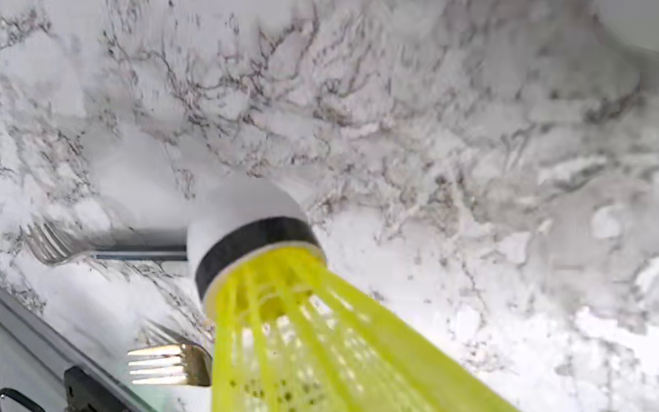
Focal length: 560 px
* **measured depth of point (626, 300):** 0.175 m
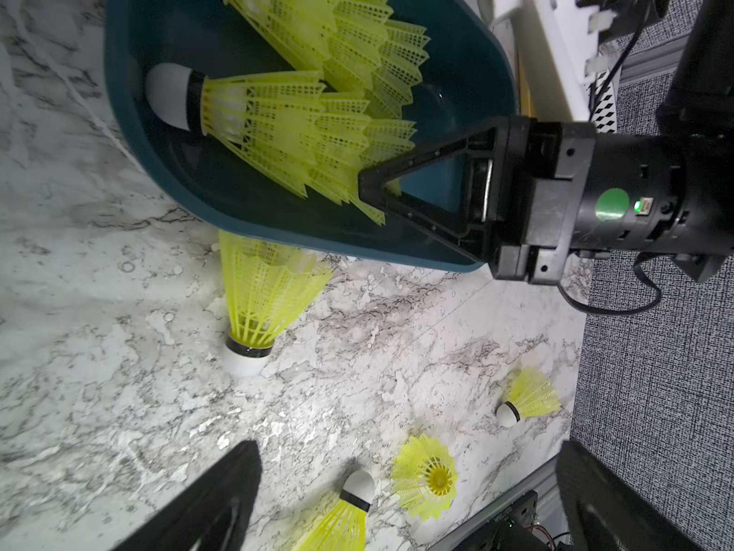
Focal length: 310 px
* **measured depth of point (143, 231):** 0.174 m
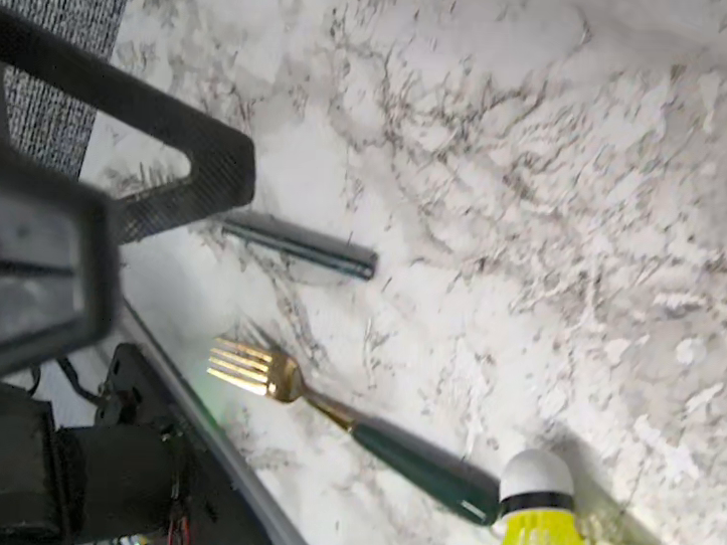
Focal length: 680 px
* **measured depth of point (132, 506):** 0.391 m
